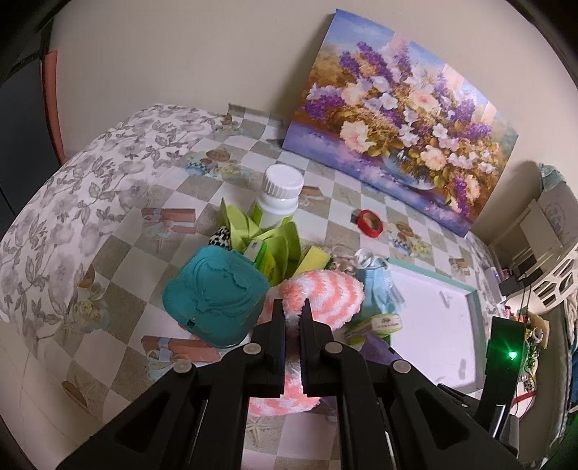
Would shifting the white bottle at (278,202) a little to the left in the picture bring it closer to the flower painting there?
no
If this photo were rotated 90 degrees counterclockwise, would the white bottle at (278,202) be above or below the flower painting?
below
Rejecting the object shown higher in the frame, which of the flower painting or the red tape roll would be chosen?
the red tape roll
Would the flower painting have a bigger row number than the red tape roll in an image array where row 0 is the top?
no
